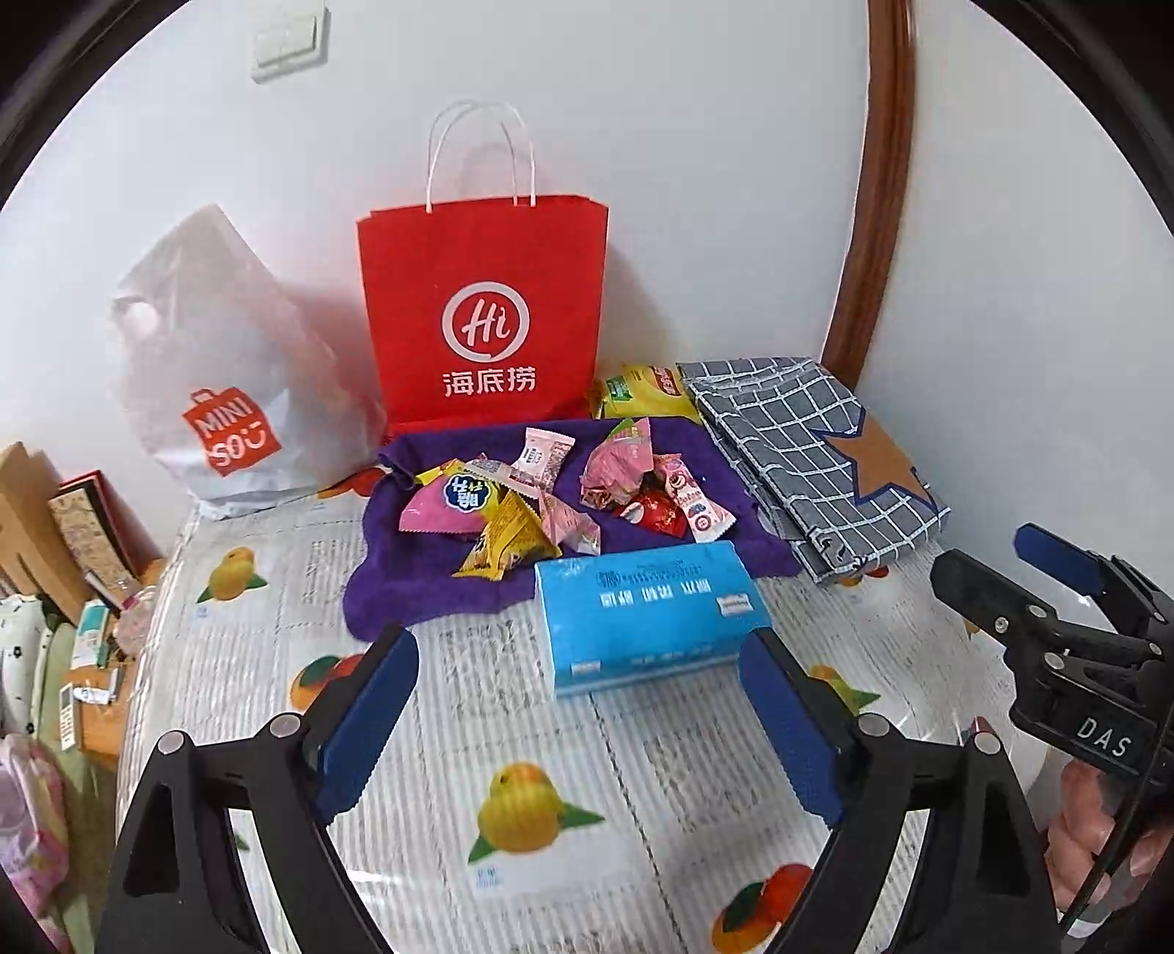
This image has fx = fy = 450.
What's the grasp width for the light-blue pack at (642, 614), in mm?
89 mm.
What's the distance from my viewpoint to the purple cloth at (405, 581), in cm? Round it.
32 cm.
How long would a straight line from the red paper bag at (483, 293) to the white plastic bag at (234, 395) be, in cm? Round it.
25 cm.
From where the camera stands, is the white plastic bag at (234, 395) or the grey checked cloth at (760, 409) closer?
The white plastic bag.
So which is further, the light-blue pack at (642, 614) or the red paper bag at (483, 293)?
The red paper bag.
